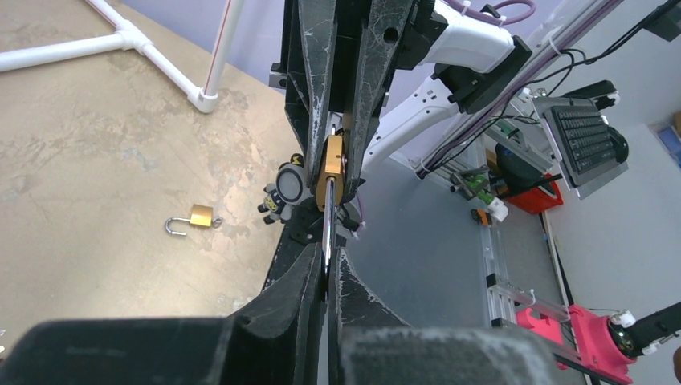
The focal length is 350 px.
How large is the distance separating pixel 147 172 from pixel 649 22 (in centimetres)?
77.8

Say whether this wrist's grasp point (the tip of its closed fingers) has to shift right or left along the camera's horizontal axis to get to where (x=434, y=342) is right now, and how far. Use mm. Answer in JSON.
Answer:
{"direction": "right", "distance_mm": 16}

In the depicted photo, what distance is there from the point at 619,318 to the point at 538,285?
170.2 cm

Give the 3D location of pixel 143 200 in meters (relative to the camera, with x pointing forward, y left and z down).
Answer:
(0.532, 0.314, 0.007)

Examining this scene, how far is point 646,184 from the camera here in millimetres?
2293

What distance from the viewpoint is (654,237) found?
2125 mm

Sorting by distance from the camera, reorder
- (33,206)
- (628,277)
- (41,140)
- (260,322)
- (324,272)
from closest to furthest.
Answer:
(260,322) < (324,272) < (33,206) < (41,140) < (628,277)

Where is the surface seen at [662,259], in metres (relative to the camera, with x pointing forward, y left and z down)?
(2.041, -1.896, 0.382)

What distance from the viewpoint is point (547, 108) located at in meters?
0.600

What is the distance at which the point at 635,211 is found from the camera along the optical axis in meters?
2.282

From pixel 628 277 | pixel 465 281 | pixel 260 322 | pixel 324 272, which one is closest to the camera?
pixel 260 322

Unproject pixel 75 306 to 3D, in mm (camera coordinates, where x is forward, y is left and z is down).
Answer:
(419, 333, 137)

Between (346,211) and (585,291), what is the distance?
2.467 metres

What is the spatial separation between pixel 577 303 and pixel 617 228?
1.929 ft

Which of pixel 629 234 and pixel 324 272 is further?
pixel 629 234

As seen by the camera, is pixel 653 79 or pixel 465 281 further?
pixel 653 79

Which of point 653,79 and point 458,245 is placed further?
point 653,79

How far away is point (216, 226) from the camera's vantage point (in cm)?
57.0

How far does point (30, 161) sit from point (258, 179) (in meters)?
0.334

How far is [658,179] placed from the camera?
224.4 cm

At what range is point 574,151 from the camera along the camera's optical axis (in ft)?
1.977

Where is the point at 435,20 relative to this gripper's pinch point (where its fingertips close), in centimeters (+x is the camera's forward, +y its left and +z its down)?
(16.8, -9.1, -18.6)

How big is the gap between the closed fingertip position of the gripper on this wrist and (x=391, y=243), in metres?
0.609

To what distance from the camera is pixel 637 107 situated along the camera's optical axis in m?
2.326

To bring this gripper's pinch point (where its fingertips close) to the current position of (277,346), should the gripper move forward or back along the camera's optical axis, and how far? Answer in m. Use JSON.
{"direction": "back", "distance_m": 0.102}

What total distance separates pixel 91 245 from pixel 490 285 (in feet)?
2.608

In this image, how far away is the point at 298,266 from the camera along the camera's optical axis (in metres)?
0.114
